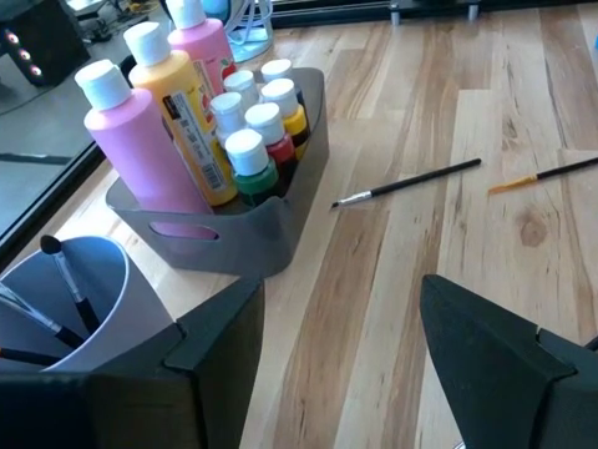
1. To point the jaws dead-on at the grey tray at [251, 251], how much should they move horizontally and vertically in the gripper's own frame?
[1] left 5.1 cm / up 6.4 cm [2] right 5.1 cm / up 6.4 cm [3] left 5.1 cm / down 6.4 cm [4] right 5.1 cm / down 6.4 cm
[3]
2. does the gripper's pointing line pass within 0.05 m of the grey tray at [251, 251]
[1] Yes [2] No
[2]
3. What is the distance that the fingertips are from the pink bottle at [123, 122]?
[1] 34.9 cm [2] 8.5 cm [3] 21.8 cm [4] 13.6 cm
[3]
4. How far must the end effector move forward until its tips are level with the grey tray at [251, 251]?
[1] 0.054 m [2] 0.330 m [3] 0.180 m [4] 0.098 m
[3]
